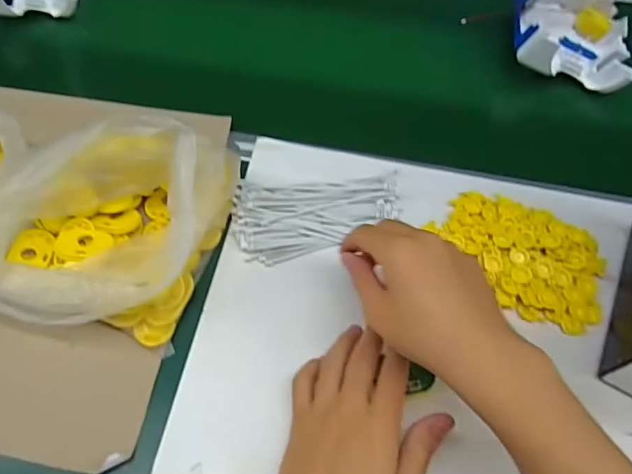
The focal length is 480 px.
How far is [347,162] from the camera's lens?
0.537 metres

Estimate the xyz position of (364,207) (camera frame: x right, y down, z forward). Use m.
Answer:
(0.046, -0.034, 0.498)

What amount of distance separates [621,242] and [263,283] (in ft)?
1.201

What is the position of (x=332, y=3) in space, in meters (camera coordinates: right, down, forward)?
(0.030, -0.460, 0.892)

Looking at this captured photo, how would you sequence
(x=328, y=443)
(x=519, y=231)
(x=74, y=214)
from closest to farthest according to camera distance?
1. (x=328, y=443)
2. (x=74, y=214)
3. (x=519, y=231)

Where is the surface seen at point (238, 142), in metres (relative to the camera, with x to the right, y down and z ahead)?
(-0.093, -0.113, 0.544)

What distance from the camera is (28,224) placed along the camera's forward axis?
1.408 ft

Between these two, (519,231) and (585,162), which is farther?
(585,162)

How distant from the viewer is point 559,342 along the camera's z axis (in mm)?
467

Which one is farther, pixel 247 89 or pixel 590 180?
pixel 247 89

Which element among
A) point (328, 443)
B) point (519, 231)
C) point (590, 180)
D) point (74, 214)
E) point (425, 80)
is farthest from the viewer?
point (425, 80)

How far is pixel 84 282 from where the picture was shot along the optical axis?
38.7cm

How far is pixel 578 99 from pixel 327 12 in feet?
1.560

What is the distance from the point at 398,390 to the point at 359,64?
71.9 centimetres

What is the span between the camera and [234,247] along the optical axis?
0.476 meters

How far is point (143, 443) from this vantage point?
384mm

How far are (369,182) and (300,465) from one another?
27.6 cm

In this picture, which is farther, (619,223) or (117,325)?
(619,223)

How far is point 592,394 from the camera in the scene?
0.446 m

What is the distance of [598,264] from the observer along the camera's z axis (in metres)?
0.504

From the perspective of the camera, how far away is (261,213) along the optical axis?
478 millimetres

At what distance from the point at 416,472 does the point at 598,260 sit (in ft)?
0.926

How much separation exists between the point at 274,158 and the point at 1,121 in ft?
0.961
